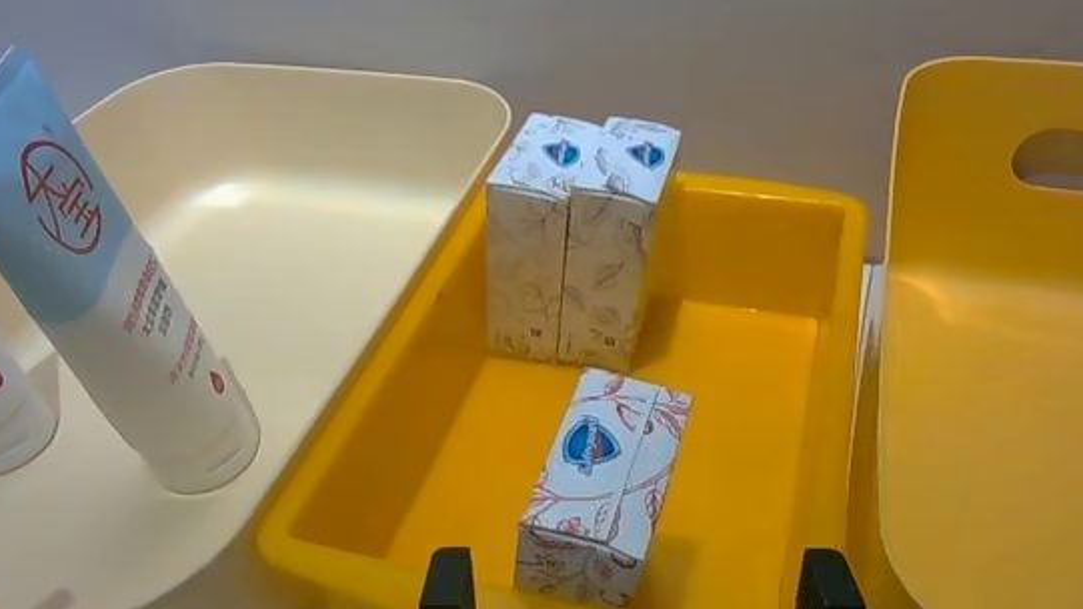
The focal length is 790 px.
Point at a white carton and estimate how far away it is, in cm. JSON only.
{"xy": [593, 511], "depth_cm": 20.9}
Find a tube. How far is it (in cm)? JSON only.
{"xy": [29, 191], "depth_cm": 24.5}
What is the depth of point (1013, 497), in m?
0.336
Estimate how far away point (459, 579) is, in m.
0.161
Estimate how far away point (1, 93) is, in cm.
24.6
